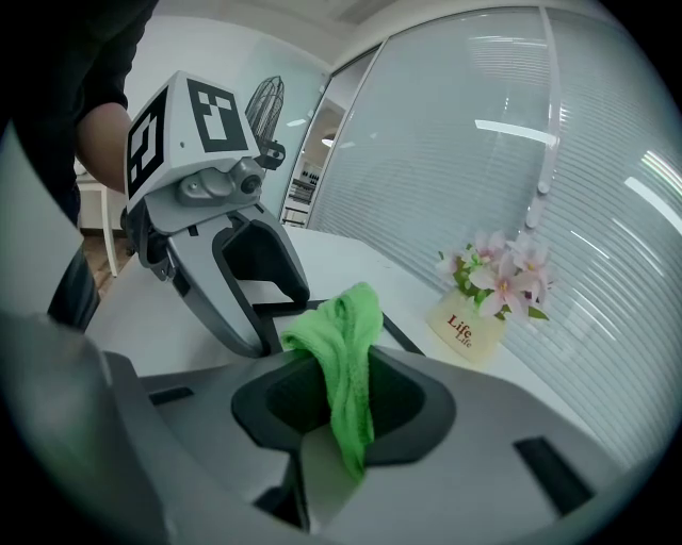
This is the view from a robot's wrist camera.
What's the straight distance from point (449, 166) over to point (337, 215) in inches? about 24 inches
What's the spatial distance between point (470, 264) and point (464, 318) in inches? about 3 inches
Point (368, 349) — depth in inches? about 4 inches
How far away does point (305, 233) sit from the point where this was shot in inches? about 17 inches
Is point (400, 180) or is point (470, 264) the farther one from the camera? point (400, 180)
